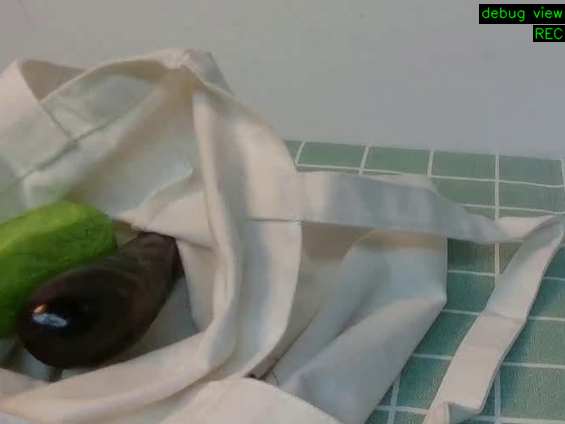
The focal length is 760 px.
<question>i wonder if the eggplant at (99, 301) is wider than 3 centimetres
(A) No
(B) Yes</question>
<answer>(B) Yes</answer>
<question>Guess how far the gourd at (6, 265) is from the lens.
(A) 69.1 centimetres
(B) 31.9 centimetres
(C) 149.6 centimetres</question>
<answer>(B) 31.9 centimetres</answer>
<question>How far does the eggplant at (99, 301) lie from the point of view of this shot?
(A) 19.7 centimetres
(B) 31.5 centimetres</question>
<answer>(B) 31.5 centimetres</answer>
